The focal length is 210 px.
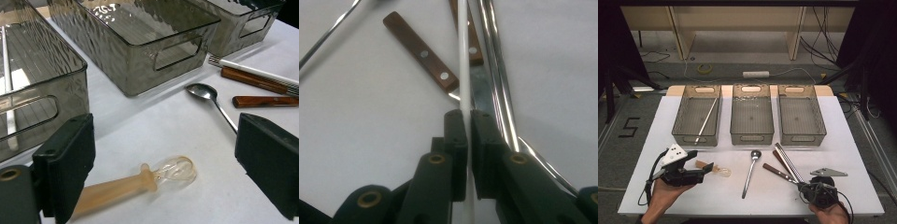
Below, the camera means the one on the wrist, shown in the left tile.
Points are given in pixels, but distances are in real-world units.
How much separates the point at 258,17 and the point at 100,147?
0.329 m

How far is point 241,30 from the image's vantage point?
1.111 ft

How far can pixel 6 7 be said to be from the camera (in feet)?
1.091

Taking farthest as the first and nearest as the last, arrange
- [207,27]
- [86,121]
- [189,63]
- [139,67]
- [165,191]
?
[189,63], [207,27], [139,67], [165,191], [86,121]

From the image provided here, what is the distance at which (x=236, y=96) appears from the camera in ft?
0.930

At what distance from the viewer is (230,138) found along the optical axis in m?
0.249

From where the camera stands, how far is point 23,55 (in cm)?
30.2

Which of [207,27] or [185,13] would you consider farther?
[185,13]

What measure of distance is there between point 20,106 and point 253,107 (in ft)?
0.896

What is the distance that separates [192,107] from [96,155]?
0.448 feet

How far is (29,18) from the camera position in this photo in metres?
0.284

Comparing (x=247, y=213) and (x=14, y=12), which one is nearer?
(x=247, y=213)

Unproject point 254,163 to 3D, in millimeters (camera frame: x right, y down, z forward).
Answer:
(43, 21, 87)

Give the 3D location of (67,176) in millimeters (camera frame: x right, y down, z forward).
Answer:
(-27, 22, 70)

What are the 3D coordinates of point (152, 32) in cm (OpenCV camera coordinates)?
(0.4, -14.9, 39.2)

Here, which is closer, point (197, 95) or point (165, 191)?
point (165, 191)

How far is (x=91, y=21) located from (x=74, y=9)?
51 millimetres

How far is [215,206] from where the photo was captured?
0.633 feet

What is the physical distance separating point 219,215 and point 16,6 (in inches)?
15.82

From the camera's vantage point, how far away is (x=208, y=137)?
24.6cm

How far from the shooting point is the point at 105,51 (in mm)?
268

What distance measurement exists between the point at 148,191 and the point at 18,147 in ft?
0.415

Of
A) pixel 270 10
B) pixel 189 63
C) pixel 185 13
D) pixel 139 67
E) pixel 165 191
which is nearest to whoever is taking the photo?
pixel 165 191
